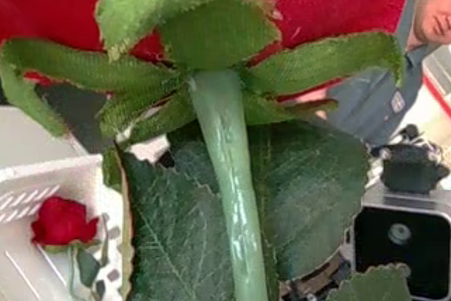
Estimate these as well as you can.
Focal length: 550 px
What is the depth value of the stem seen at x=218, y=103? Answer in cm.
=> 8.8 centimeters
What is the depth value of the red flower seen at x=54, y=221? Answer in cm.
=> 73.3 centimeters
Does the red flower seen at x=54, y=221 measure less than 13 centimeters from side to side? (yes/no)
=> yes
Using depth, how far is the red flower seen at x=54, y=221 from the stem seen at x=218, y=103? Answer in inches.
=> 27.8 inches
